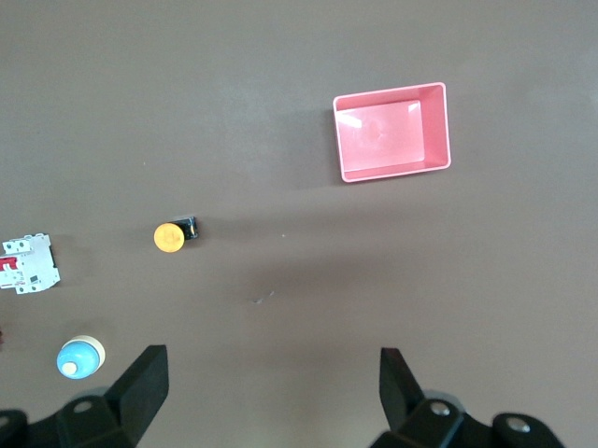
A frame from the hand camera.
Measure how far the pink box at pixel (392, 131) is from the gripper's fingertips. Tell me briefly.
It's 439 mm.
